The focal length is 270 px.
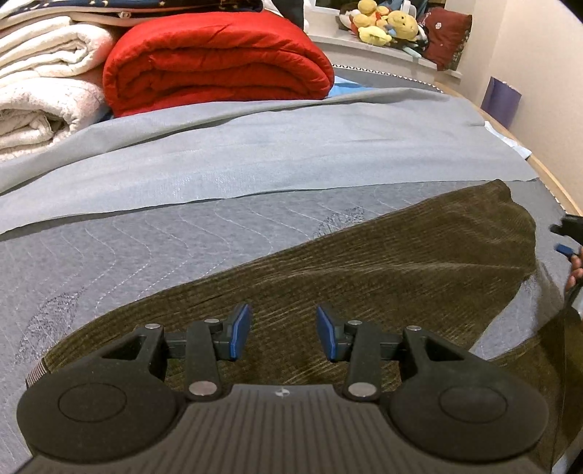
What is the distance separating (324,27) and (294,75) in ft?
1.94

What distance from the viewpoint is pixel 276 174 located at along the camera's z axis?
38.3 centimetres

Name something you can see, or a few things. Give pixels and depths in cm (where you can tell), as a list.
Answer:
- lighter grey sheet (254, 153): 41.0 cm
- ribbed waistband (35, 373)
- folded red quilt (218, 61): 41.4 cm

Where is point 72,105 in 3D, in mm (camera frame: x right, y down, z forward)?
(-438, -284, 377)

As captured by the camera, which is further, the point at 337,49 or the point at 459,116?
the point at 337,49

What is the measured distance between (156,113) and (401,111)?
0.54 m

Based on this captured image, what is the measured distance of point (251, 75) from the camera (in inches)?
18.25

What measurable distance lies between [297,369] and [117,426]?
0.19 metres

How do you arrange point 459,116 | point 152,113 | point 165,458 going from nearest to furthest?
point 165,458 → point 152,113 → point 459,116

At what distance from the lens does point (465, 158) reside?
1.432 feet

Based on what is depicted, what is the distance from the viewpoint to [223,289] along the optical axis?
25.8 cm

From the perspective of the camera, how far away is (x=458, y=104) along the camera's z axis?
1.857ft

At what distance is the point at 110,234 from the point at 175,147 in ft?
0.65

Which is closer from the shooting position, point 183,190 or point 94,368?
point 94,368

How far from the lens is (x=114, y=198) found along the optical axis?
34.0cm

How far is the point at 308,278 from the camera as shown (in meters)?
0.26

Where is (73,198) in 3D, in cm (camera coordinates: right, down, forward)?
(-33.7, -7.2, 33.4)

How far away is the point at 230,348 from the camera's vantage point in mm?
91
